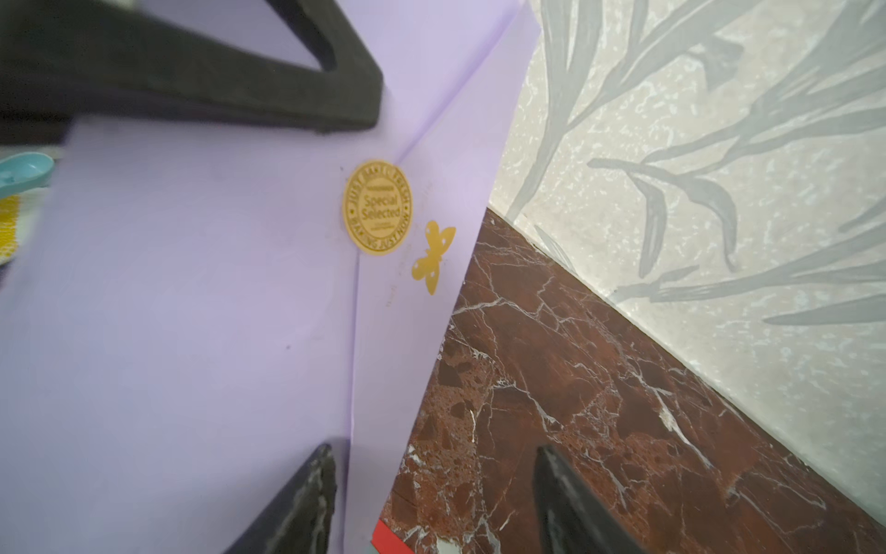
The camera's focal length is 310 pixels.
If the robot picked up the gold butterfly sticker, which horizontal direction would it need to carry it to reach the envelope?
left

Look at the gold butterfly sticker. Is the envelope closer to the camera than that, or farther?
closer

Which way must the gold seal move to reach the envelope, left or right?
left

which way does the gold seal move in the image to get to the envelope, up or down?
down

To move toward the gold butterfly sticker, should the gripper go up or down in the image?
up

